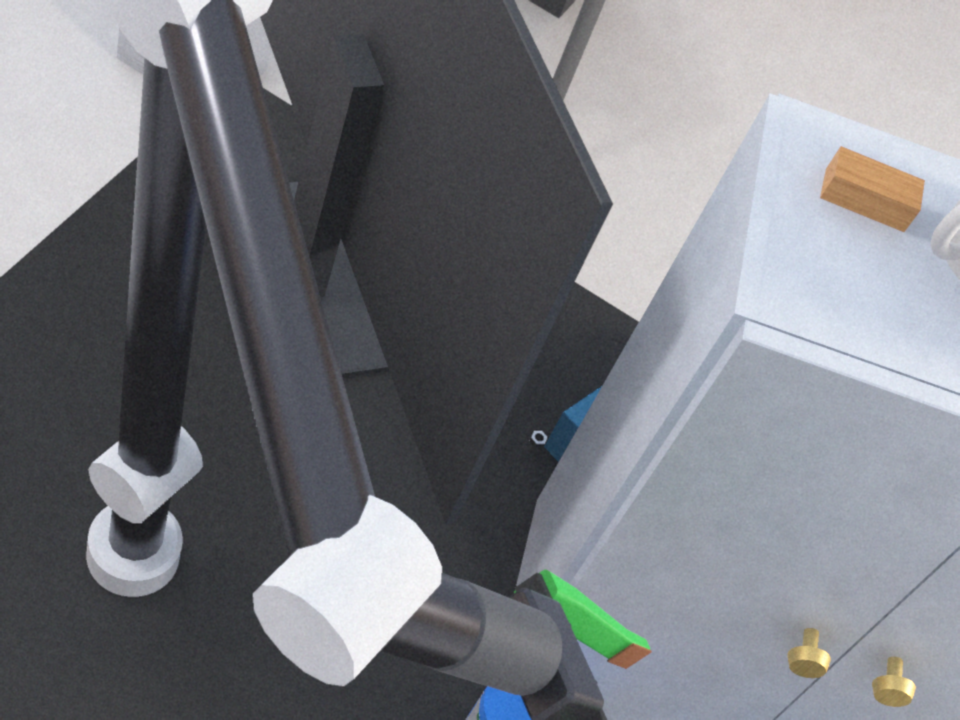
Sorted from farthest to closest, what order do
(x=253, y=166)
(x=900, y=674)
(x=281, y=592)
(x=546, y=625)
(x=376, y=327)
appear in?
1. (x=376, y=327)
2. (x=900, y=674)
3. (x=546, y=625)
4. (x=253, y=166)
5. (x=281, y=592)

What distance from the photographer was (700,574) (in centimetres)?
97.0

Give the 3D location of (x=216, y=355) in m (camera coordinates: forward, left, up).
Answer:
(1.302, 0.229, 0.004)

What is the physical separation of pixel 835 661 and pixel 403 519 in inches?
19.89

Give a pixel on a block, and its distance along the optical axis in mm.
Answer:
(872,189), 849 mm

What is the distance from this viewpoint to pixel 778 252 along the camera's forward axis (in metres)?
0.830

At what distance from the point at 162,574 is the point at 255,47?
132.9cm

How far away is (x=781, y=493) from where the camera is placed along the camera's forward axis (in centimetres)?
88.4

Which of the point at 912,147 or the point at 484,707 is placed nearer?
the point at 912,147

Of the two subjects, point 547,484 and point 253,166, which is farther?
point 547,484

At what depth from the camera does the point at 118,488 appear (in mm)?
1042

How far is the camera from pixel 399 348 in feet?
3.931

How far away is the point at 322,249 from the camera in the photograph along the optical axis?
129.4 centimetres

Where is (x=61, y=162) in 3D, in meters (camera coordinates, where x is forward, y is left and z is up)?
(2.191, 0.612, 0.289)

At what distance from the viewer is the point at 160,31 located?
27.87 inches

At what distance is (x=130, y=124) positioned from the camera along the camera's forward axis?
2.266m

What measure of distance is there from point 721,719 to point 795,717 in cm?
5.7

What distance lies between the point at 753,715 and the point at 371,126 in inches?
21.04
